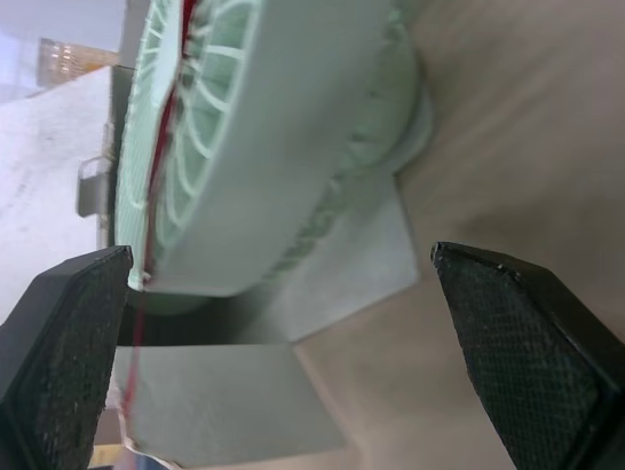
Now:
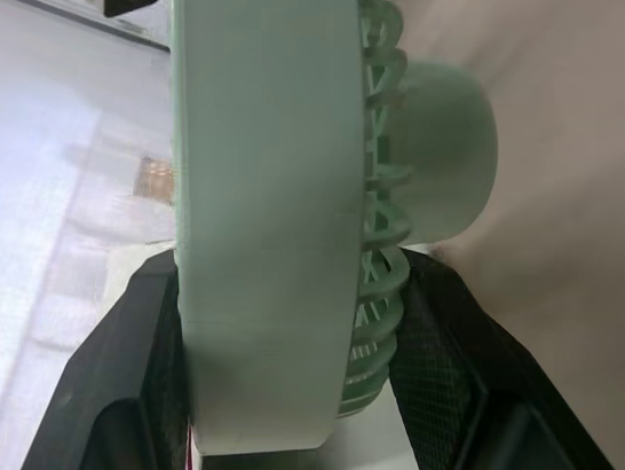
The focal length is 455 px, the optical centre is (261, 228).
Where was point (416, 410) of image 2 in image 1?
on the gripper
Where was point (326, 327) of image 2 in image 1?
moved
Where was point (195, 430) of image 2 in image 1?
on the gripper
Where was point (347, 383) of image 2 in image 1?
on the gripper
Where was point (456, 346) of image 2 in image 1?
on the gripper
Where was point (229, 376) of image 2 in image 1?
moved
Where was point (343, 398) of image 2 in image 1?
on the gripper
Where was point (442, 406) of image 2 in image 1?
on the gripper
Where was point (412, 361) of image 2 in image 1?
on the gripper
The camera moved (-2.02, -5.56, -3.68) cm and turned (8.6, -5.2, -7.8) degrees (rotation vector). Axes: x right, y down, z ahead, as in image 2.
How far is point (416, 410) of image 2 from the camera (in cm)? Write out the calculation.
In image 1: it moves with the camera, so can't triangulate
Depth ~ 7.4 cm
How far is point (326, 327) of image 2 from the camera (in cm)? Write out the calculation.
In image 1: it moved, so can't triangulate
Depth ~ 6.5 cm
